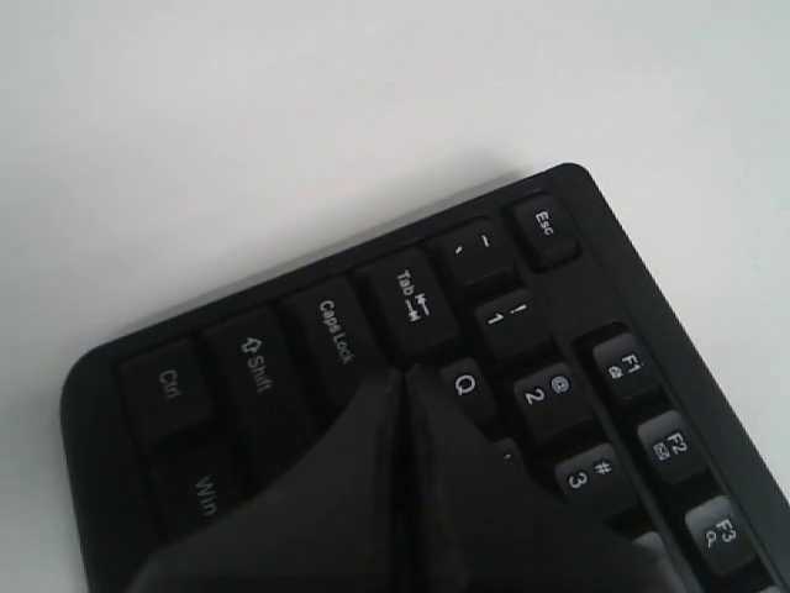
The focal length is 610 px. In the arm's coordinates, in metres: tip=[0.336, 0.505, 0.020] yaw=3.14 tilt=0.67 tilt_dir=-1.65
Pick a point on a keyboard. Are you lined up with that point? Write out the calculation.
Keyboard: pixel (520, 290)
Where the gripper would land if it went straight down: (390, 448)
Error right in the picture ≈ 0.028 m
Error up in the picture ≈ 0.035 m
Picture right, in the arm's axes = (cos(yaw), sin(yaw)) = (cos(3.14), sin(3.14)) = (-1.000, 0.002)
Picture up, in the arm's axes = (-sin(yaw), cos(yaw)) = (-0.002, -1.000)
Move = error right × picture right + error up × picture up = 0.028 × (-1.000, 0.002) + 0.035 × (-0.002, -1.000) = (-0.028, -0.035) m
Goal = tip + move = (0.336, 0.505) + (-0.028, -0.035) = (0.308, 0.470) m
Distance to move = √((-0.028)² + (-0.035)²) = 0.045 m
Lined up (within 0.02 m)? 0.045 ≥ 0.02, so no
